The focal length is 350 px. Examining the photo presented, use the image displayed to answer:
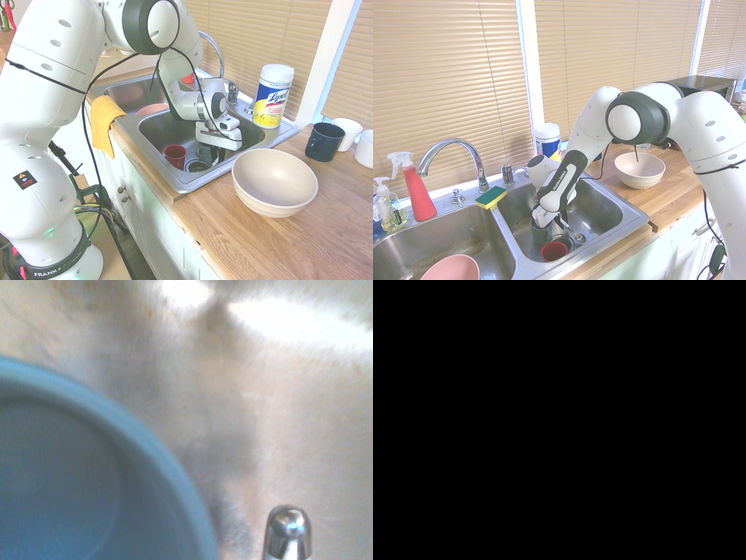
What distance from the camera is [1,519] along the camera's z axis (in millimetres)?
125

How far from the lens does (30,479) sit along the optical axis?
4.99 inches
